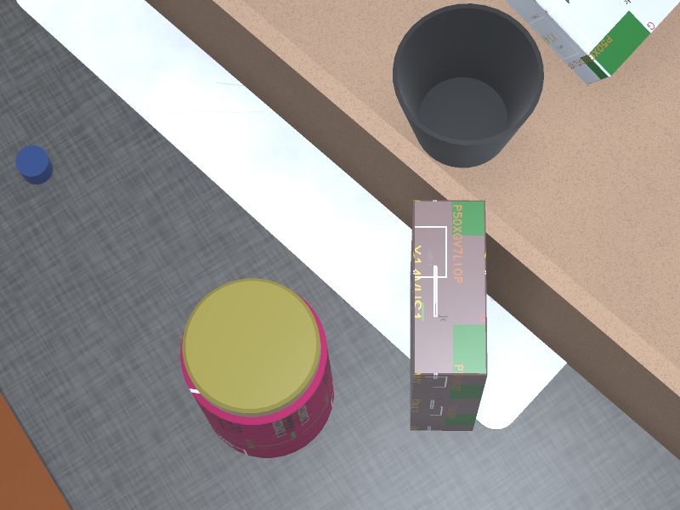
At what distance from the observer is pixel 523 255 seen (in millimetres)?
977

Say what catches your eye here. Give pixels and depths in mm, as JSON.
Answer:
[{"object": "cup", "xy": [467, 82], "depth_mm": 1126}, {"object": "box", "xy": [447, 314], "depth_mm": 913}]

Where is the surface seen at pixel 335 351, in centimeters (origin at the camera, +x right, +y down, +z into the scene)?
(-0.3, 6.0, 108.9)

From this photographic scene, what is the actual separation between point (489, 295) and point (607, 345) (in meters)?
0.13

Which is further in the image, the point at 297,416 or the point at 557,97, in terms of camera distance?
the point at 557,97

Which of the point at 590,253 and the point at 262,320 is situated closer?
the point at 262,320

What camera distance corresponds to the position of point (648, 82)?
3.696 feet

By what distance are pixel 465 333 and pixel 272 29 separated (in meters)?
0.23

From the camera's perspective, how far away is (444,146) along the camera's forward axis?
1.05 m

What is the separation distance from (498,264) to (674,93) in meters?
0.20

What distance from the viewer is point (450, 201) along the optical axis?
929 mm

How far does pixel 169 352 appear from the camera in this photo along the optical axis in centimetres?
109.1

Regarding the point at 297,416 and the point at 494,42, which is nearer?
the point at 297,416

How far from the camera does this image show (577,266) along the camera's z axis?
1096 mm

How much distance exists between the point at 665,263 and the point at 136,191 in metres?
0.34

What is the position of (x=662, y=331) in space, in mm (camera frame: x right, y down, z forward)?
(200, 48, 1083)

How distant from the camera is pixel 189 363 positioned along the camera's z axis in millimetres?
942

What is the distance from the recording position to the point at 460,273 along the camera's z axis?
3.015 feet
